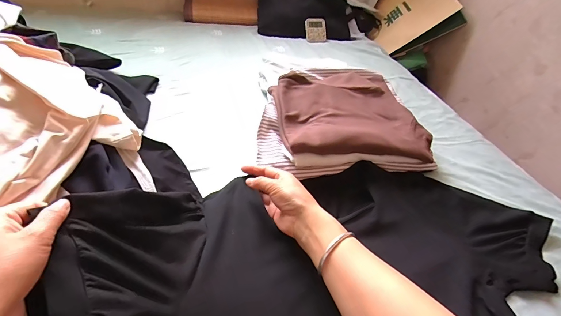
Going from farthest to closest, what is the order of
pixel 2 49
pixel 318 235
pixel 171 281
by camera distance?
pixel 2 49 → pixel 318 235 → pixel 171 281

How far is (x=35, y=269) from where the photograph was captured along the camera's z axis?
232mm

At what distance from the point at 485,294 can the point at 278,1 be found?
110.3 cm

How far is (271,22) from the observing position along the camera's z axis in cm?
109.6

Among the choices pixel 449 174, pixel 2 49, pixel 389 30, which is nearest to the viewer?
pixel 2 49

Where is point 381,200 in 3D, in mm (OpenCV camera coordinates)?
(167, 70, 475)

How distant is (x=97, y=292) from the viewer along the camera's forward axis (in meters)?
0.258

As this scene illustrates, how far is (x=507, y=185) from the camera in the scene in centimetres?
55.8

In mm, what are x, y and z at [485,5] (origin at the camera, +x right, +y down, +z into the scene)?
(647, -480, 902)

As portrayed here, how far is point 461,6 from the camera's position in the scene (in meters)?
0.953

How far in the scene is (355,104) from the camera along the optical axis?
591mm

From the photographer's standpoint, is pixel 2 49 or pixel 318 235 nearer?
pixel 318 235

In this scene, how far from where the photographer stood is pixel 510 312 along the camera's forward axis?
384 mm

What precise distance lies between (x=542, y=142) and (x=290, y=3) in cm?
94.3

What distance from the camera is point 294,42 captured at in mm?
1001

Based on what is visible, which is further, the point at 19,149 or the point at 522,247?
the point at 522,247

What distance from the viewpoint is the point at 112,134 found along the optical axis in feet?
1.270

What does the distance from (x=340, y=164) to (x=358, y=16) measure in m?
0.840

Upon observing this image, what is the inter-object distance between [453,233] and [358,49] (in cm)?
73.1

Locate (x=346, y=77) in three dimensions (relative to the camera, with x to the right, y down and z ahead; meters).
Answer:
(0.148, -0.180, 0.641)

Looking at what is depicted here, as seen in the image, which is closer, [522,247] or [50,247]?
[50,247]

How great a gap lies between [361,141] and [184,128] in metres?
0.360

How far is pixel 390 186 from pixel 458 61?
0.802m
